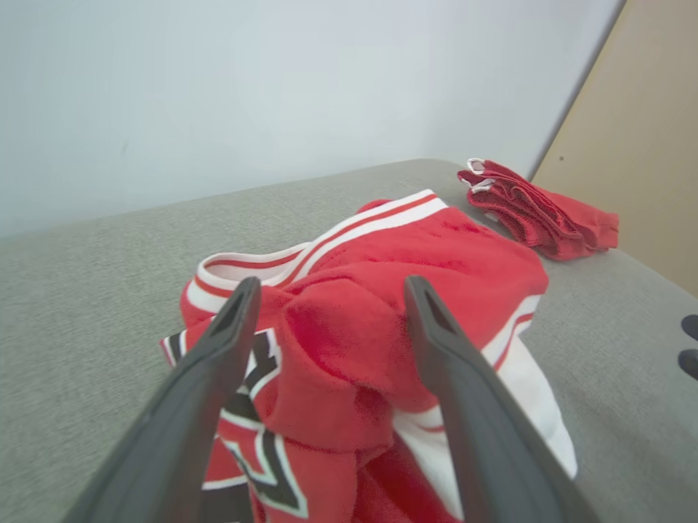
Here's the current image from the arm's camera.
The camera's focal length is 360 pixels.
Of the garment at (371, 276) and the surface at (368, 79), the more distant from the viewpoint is the surface at (368, 79).
